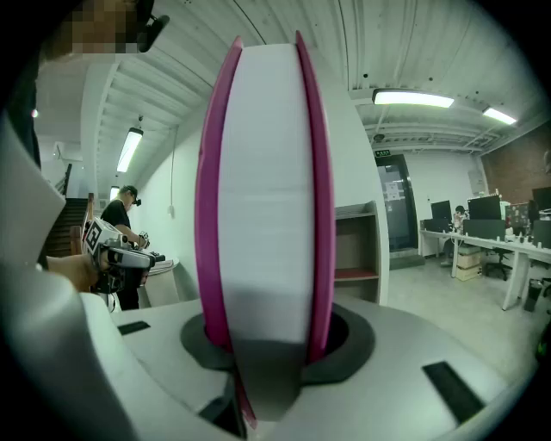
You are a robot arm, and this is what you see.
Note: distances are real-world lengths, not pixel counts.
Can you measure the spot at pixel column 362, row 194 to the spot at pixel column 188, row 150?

around 173.8 cm

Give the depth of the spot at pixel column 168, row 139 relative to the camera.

around 148.4 cm

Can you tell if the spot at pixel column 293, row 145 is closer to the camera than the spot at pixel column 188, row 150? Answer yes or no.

yes

